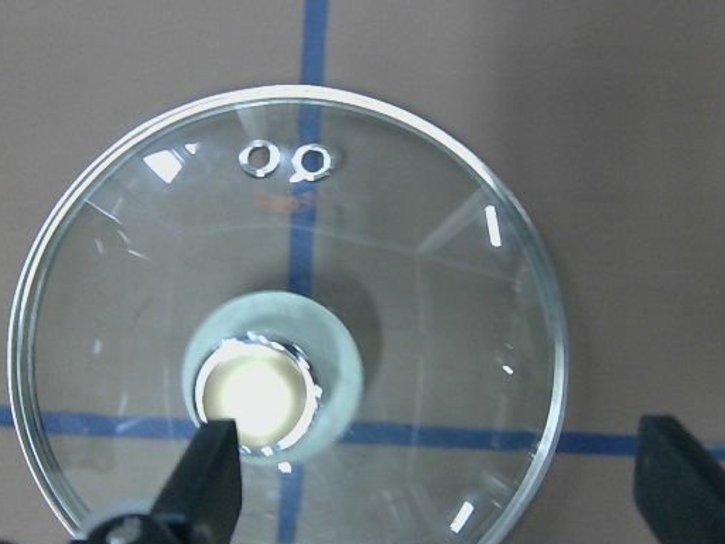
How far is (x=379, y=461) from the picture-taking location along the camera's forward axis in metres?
0.292

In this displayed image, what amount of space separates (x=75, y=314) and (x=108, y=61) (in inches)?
4.33

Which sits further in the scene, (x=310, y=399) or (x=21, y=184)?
(x=21, y=184)

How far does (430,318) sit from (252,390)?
3.62 inches

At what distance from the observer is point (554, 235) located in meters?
0.282

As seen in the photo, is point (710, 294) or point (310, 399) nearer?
point (310, 399)

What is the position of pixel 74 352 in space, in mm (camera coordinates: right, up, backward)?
(-127, -35, -295)

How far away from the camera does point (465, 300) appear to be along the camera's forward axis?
28.5 centimetres

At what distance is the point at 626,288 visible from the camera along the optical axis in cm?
28.2

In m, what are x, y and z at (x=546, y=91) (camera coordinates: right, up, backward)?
(0.078, 0.076, -0.277)

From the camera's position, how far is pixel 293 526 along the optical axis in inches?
11.66

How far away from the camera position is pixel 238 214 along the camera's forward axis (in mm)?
287

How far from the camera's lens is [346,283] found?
11.30 inches

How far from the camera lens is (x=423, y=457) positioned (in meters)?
0.291

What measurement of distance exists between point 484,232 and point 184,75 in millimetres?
144

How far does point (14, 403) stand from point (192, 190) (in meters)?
0.123

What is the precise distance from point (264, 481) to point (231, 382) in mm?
88

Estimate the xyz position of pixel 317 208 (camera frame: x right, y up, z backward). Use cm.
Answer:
(-1.9, 2.7, -28.5)

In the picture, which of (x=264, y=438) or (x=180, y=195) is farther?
(x=180, y=195)

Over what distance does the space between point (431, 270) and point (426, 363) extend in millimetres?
41

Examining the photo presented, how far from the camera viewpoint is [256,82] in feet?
0.931
